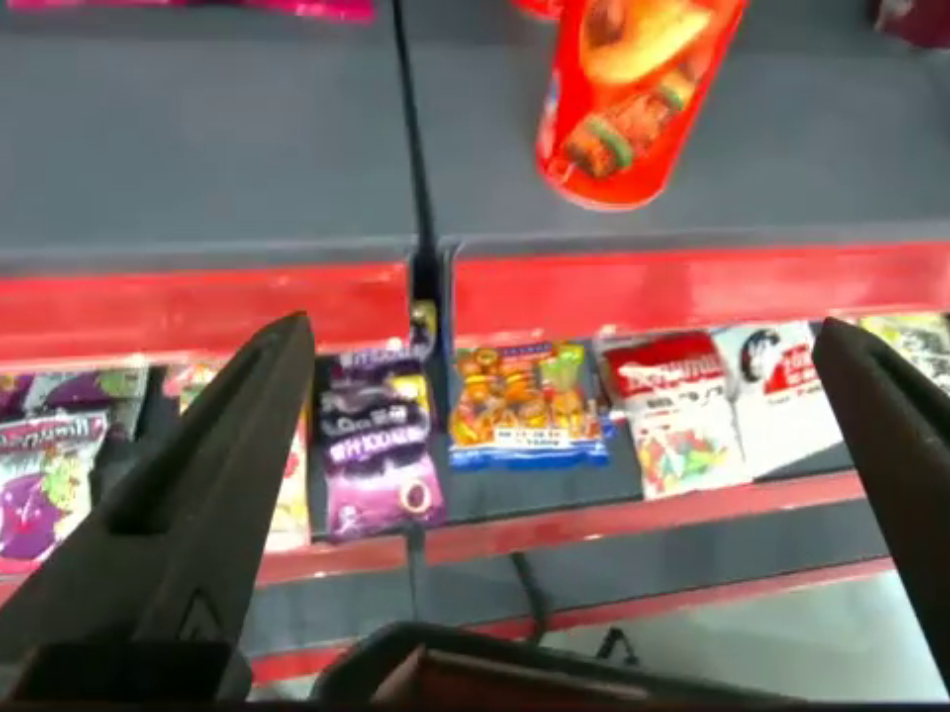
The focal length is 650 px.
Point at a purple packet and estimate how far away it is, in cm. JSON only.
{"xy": [373, 455], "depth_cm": 63.3}
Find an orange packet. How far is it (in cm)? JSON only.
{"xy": [521, 404], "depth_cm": 66.2}
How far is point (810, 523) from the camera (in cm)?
114.8
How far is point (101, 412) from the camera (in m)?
0.612
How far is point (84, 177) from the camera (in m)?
0.258
